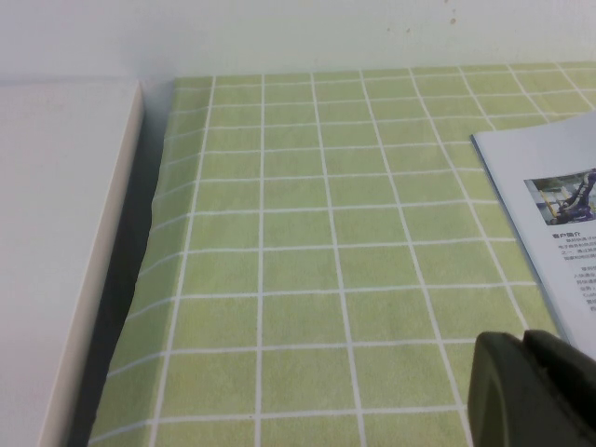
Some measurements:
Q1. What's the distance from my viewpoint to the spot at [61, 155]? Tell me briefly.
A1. It's about 47.0 cm away.

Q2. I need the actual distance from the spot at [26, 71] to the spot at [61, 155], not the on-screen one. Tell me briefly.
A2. That's roughly 15.8 cm.

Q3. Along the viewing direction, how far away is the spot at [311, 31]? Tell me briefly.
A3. It's roughly 55.4 cm from the lens.

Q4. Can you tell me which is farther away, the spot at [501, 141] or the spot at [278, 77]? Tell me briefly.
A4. the spot at [278, 77]

